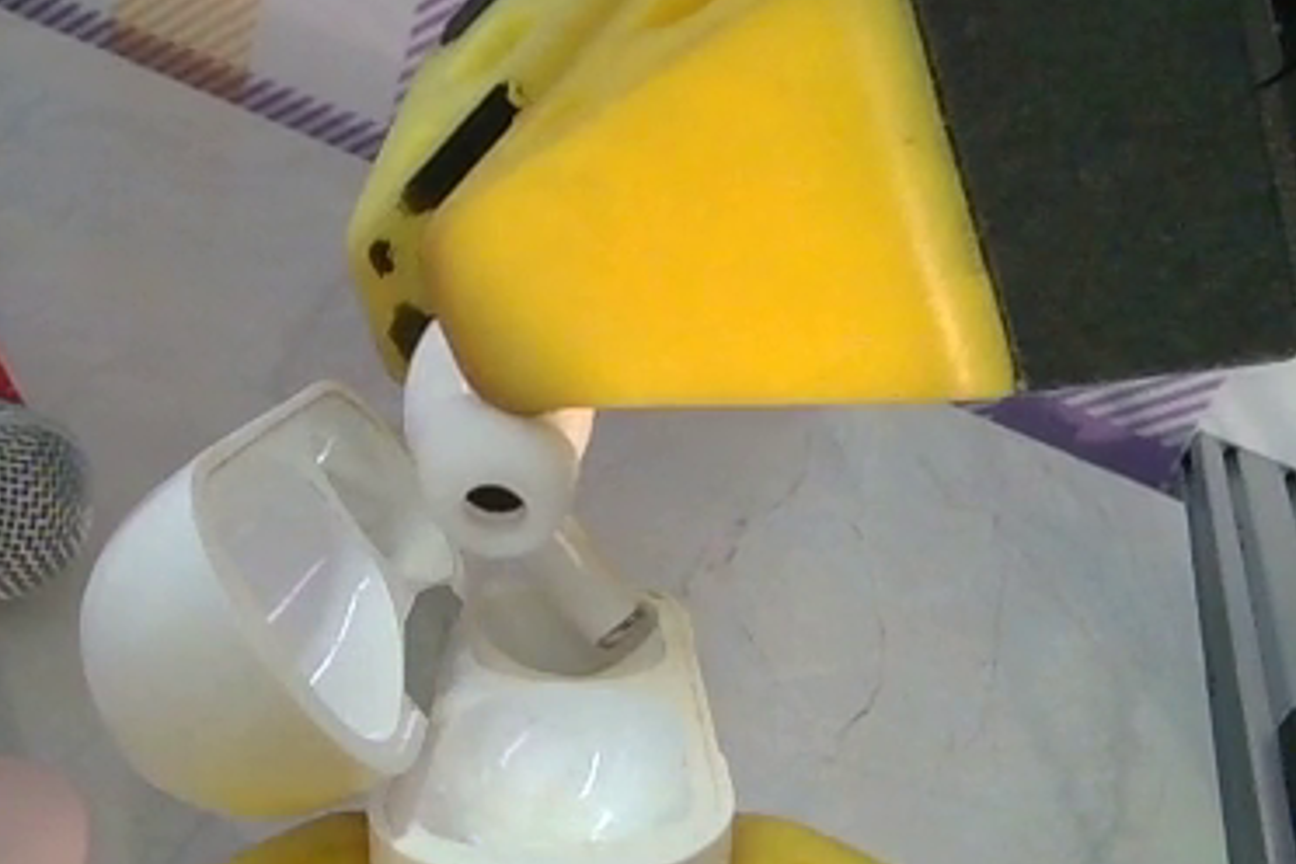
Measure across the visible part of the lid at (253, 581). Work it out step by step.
True size ≈ 2.0 cm
Opposite edges: (194, 462), (359, 793)
Apparent size = √((359 - 194)² + (793 - 462)²) = 370 px
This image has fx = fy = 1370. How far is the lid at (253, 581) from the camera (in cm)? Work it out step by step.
Depth = focal length × true size / apparent size = 1370 × 2.0 / 370 = 7.4 cm
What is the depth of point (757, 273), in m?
0.093
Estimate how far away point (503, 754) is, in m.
0.081
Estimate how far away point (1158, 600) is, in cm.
52.3
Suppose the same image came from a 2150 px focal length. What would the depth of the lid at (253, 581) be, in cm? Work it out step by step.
Depth = focal length × true size / apparent size = 2150 × 2.0 / 370 = 11.6 cm
